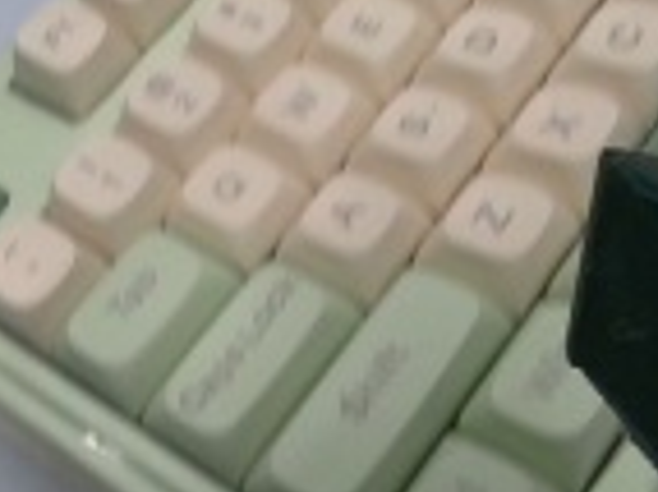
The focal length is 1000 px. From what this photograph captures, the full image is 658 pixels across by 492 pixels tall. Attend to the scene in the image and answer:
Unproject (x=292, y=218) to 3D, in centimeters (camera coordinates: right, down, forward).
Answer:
(-0.6, -0.4, 15.7)

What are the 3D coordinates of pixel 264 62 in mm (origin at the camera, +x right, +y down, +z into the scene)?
(-11, -31, 170)

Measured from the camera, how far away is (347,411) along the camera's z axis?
0.133 m

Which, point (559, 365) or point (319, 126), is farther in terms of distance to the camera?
point (319, 126)

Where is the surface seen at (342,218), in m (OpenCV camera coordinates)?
(0.002, -0.004, 0.150)

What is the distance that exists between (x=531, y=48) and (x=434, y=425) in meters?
0.064

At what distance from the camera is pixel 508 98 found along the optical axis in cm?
16.0

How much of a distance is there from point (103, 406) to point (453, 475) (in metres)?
0.052

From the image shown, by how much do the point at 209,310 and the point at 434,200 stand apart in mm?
37

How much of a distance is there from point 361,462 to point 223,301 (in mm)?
35

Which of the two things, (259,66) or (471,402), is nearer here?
(471,402)

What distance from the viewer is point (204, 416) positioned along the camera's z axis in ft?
0.444

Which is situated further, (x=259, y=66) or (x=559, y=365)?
(x=259, y=66)

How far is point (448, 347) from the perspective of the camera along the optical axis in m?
0.136

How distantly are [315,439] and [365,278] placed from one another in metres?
0.026

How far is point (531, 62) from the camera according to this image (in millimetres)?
163

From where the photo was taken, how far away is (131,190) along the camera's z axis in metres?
0.156

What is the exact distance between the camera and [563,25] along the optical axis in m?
0.167

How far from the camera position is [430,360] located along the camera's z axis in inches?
5.33

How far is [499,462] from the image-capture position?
12.7 cm
